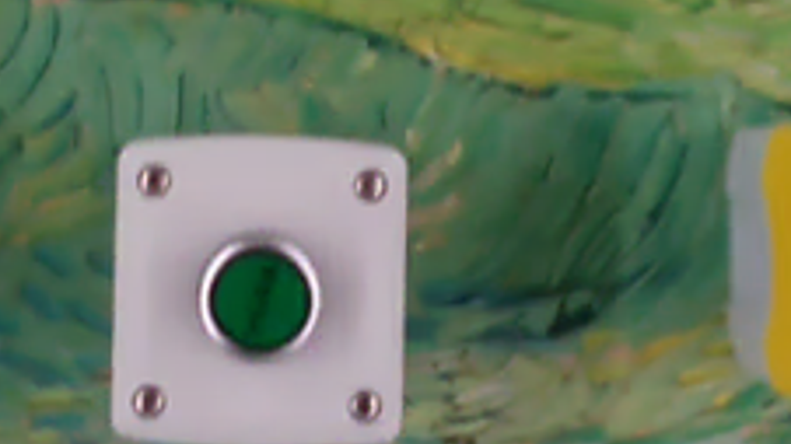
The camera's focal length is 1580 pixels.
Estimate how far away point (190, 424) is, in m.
0.380
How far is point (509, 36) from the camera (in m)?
0.453
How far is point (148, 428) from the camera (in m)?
0.381
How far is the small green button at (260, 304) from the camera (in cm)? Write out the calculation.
Real span ≈ 2.4 cm
Edge pixels: (260, 246), (260, 351)
Span in the image = 351 − 246 = 105 px
Depth = focal length × real span ÷ span in the image = 1580 × 2.4 ÷ 105 = 36.1 cm
